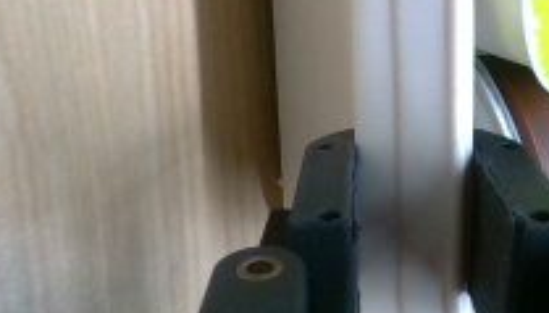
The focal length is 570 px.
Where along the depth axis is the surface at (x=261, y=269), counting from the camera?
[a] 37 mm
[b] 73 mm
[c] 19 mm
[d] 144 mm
b
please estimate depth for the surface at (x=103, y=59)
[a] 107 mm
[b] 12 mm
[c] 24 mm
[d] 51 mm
a
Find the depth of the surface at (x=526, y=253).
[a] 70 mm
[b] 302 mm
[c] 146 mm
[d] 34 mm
a
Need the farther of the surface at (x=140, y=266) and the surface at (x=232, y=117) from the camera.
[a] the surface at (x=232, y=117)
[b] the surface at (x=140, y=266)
a
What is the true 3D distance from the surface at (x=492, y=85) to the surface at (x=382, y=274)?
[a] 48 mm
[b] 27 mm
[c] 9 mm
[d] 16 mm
a
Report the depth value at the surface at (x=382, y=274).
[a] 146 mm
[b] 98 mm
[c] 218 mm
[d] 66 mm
b
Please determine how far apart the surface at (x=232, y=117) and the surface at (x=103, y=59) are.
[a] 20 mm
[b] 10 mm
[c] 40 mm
c
